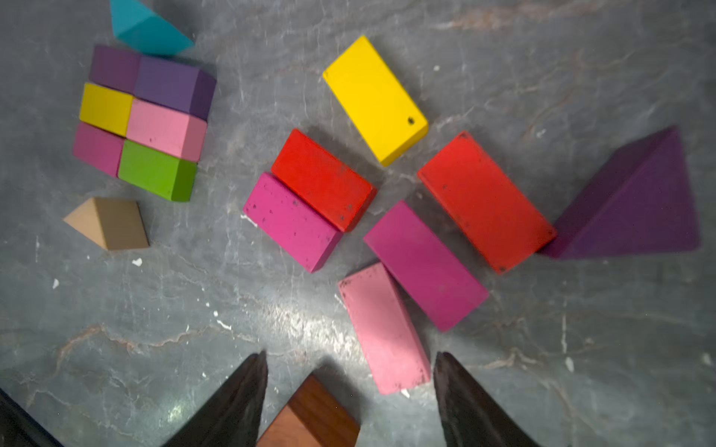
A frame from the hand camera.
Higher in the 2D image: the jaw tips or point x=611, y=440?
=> The jaw tips are higher in the 2D image.
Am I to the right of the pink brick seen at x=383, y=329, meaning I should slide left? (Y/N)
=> N
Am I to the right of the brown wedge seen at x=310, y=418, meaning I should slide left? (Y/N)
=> Y
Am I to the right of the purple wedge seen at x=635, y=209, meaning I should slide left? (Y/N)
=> N
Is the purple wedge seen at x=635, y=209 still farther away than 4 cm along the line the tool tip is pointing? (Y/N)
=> N
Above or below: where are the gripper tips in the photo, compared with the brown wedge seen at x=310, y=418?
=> In the photo, the gripper tips are above the brown wedge seen at x=310, y=418.
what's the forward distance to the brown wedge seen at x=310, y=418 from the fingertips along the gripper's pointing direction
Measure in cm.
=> Around 1.5 cm forward.
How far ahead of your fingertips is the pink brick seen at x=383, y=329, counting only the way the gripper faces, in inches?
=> Roughly 1.3 in.
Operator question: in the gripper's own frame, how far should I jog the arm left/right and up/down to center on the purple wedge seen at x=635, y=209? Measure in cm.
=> It's 10.3 cm right and 5.1 cm up.
